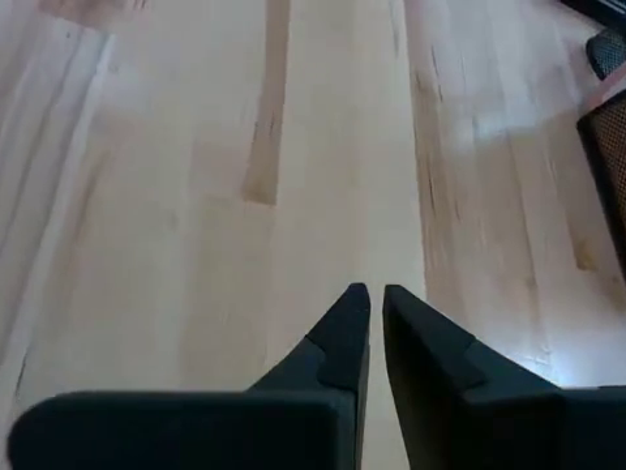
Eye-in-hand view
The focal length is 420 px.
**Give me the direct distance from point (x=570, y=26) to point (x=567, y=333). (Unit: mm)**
348 mm.

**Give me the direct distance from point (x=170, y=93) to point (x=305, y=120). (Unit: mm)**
75 mm.

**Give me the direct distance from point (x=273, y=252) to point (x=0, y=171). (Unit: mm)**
120 mm.

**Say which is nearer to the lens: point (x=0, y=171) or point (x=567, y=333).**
Point (x=0, y=171).

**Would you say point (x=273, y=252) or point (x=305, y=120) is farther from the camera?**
Point (x=305, y=120).

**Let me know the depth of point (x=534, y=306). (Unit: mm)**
272 mm.

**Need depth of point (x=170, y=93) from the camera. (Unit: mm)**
228 mm.

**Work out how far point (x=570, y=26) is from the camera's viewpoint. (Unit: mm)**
434 mm.

